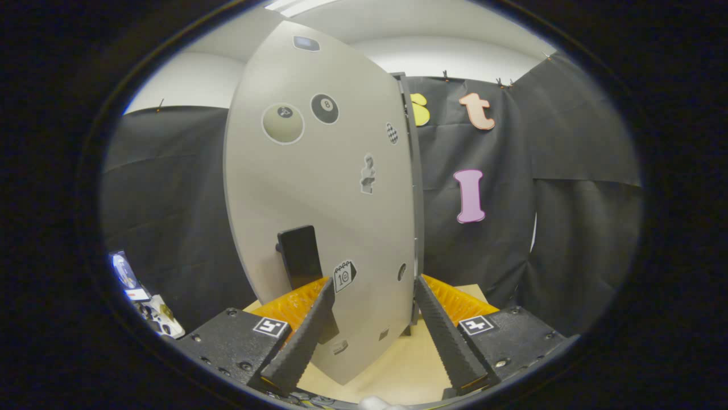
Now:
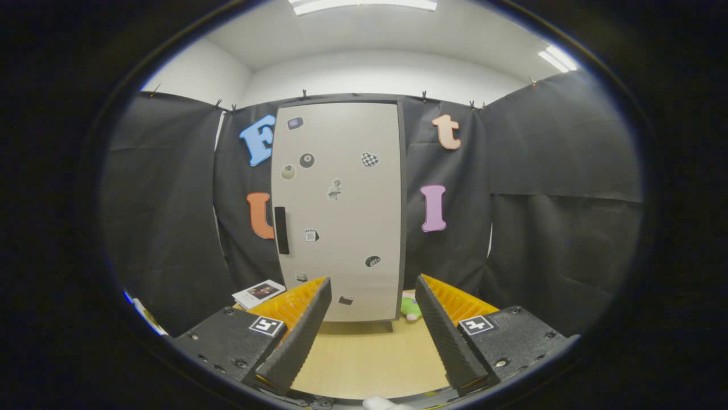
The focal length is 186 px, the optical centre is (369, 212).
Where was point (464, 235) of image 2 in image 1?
[505, 227]
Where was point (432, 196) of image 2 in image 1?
[468, 182]
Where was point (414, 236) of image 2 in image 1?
[448, 227]
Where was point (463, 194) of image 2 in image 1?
[503, 179]
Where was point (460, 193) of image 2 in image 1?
[500, 179]
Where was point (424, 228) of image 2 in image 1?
[460, 218]
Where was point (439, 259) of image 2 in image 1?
[477, 254]
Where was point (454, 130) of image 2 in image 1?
[485, 108]
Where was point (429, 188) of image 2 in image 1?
[464, 173]
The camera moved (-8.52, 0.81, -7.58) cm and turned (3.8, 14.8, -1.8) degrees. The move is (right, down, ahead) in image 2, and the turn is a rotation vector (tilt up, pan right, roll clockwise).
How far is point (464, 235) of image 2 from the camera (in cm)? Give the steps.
In image 1: (505, 227)
Lens distortion: too large to triangulate
Depth ≈ 101.0 cm
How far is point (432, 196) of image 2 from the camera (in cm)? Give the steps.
In image 1: (468, 182)
Lens distortion: too large to triangulate
Depth ≈ 98.0 cm
